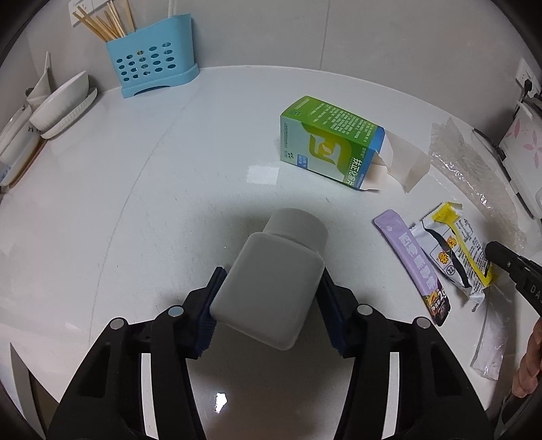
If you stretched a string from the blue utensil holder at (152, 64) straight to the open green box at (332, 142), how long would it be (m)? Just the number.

0.331

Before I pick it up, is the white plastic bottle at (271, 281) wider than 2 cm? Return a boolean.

True

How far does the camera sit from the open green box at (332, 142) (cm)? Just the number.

13.1

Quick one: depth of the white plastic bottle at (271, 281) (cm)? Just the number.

8.4

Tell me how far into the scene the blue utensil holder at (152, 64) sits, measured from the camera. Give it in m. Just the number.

0.231

